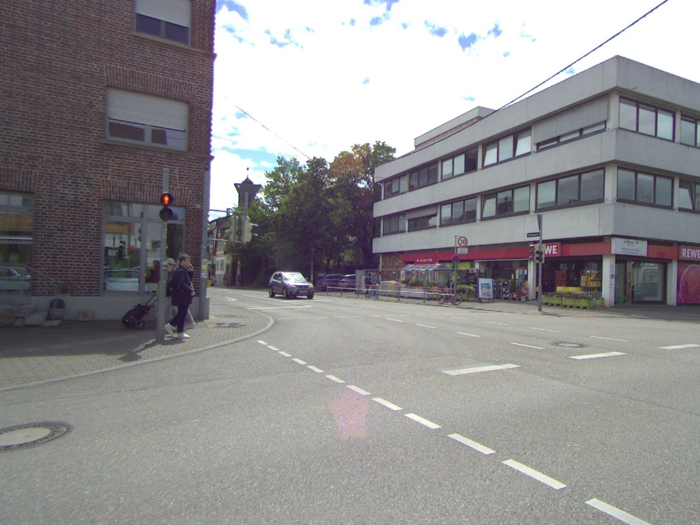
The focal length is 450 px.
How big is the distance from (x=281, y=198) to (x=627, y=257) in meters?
40.2

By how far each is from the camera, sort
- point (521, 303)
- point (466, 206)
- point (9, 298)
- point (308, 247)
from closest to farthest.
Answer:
point (9, 298) < point (521, 303) < point (466, 206) < point (308, 247)

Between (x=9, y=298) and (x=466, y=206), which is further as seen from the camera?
(x=466, y=206)

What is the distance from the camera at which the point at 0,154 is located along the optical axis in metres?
11.2

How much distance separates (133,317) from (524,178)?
2463cm

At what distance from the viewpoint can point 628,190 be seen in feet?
87.6

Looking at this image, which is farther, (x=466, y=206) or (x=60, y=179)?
(x=466, y=206)

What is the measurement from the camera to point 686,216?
24648 millimetres

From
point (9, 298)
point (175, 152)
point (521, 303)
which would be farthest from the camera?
point (521, 303)

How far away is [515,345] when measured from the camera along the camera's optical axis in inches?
353

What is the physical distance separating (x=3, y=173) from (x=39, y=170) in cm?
73

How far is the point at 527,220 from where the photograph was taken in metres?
27.3

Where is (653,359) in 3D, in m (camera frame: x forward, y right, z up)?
(7.56, 5.28, -1.61)

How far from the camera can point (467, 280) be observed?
93.8 feet

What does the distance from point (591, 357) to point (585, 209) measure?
18349 mm

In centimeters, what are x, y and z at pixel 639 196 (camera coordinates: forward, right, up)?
(2620, 1732, 381)

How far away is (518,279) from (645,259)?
814 cm

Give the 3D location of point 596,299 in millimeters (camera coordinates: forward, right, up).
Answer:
(22891, 12902, -1850)

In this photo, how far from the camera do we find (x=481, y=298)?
26555 mm

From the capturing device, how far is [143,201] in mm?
12859

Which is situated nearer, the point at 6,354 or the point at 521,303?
the point at 6,354

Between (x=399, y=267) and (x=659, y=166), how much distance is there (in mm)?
19335

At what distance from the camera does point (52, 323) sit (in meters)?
10.7
